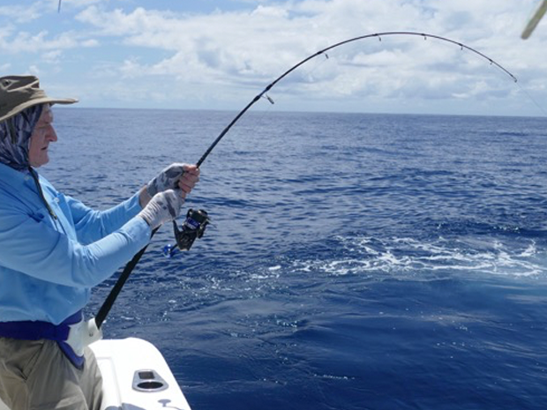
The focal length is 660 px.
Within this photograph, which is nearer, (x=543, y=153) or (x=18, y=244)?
(x=18, y=244)

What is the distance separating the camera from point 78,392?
2.66 m

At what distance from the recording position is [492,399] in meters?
5.98

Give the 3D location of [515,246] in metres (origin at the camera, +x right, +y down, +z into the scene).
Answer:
(4.34, 0.74, 11.90)

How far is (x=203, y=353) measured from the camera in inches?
272

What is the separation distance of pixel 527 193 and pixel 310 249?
10.4 metres

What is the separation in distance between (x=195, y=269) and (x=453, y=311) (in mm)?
3934

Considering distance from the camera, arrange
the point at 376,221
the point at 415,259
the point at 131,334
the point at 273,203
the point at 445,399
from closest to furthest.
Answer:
the point at 445,399, the point at 131,334, the point at 415,259, the point at 376,221, the point at 273,203

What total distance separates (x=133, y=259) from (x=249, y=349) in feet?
12.8

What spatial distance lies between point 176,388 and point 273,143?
41.5 m

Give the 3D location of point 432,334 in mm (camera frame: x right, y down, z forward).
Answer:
(1781, 1451, 7419)

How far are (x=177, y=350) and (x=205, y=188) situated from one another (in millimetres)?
13619

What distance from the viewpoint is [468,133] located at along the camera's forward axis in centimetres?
6364

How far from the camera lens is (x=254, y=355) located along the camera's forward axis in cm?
685

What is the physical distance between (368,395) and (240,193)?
13523mm

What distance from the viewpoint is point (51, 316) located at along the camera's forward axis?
2558 millimetres

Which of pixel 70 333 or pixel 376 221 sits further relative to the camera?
pixel 376 221

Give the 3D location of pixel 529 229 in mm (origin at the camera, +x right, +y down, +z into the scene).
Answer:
(5198, 501, 13477)

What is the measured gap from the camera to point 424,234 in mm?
12957

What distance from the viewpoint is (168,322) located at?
784cm

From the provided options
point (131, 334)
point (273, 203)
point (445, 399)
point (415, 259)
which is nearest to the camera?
point (445, 399)

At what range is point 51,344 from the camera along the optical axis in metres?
2.59

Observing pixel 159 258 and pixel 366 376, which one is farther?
pixel 159 258
